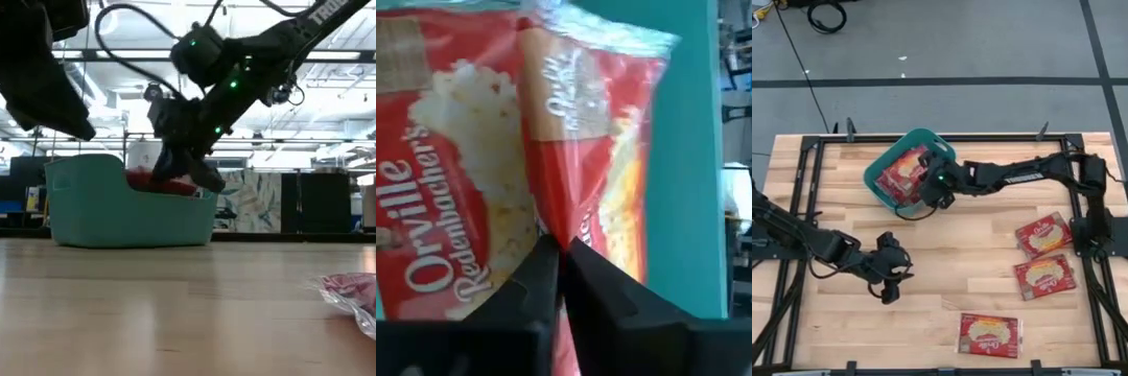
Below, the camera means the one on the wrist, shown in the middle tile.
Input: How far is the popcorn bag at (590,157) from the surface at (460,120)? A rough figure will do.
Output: 2 inches
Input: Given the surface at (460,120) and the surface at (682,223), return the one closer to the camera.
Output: the surface at (460,120)
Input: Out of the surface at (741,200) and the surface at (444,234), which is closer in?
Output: the surface at (444,234)
